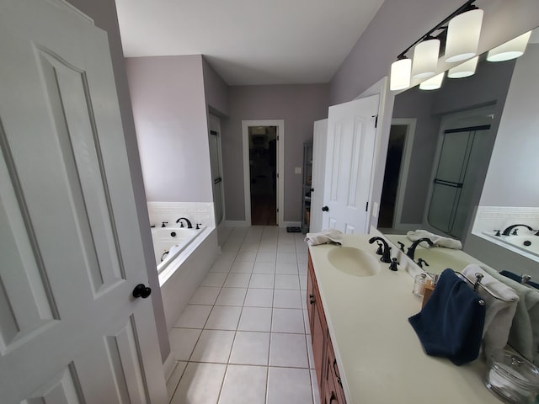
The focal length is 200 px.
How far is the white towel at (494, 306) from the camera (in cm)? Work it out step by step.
Endpoints: (476, 264), (499, 349)
Physical span ~ 28.5 cm
Span in pixels = sqrt((499 - 476)**2 + (349 - 264)**2) = 88 px
Depth = focal length * physical span / span in pixels = 200 * 28.5 / 88 = 64.8 cm
